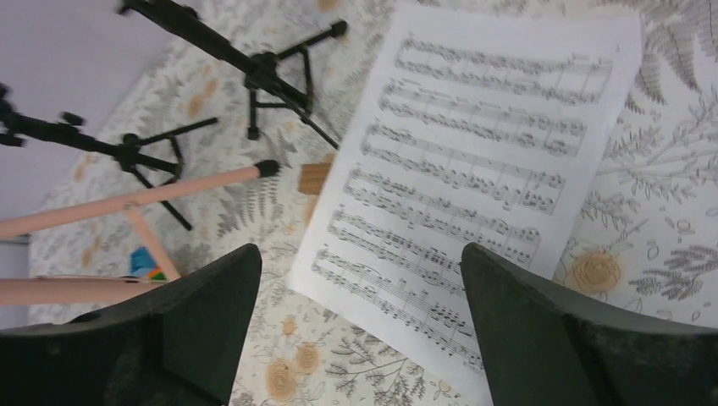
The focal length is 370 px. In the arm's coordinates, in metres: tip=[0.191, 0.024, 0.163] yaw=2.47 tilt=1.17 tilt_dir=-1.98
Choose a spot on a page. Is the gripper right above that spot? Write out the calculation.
Page: pixel (467, 160)
Spot straight below the gripper: (473, 268)
Gap right in the image ≈ 0.002 m
Gap up in the image ≈ 0.089 m
Image right, in the arm's axes = (cos(yaw), sin(yaw)) = (cos(2.47), sin(2.47)) = (-0.783, 0.622)
Image up, in the arm's axes = (-sin(yaw), cos(yaw)) = (-0.622, -0.783)
Move = gap right × image right + gap up × image up = 0.002 × (-0.783, 0.622) + 0.089 × (-0.622, -0.783) = (-0.057, -0.068) m
New position = tip + move = (0.191, 0.024) + (-0.057, -0.068) = (0.134, -0.044) m
Distance to move = √((-0.057)² + (-0.068)²) = 0.089 m
Lined up (within 0.02 m)? 0.089 ≥ 0.02, so no
